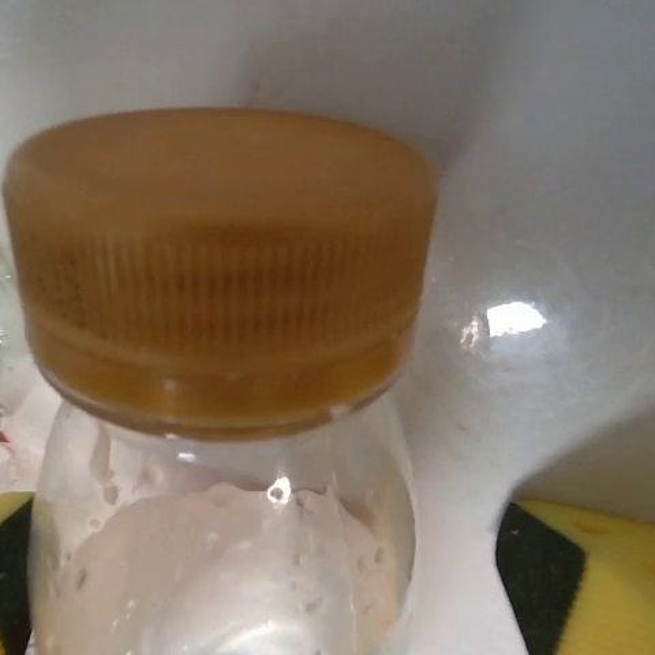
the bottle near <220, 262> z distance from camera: 6 centimeters
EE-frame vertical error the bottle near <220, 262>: Up 5 centimeters
